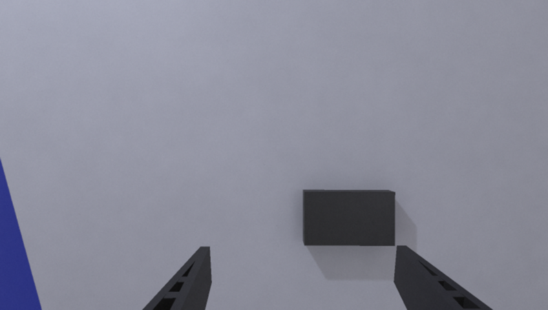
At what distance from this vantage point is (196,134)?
33.0cm

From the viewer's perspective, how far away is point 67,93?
330 mm

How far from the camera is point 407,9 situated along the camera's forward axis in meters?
0.329

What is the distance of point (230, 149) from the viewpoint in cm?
33.0

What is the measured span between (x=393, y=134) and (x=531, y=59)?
0.487 feet

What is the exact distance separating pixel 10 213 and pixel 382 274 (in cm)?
139.8

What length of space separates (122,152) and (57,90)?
0.281ft

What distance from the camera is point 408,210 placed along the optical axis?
32.9 centimetres

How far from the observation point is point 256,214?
0.330 m

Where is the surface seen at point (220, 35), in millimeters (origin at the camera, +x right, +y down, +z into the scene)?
(-51, -114, 329)

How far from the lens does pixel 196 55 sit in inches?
12.98

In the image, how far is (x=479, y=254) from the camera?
0.329m

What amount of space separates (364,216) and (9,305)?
147.7 cm

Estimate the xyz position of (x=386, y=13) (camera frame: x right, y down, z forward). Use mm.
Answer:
(107, -134, 329)
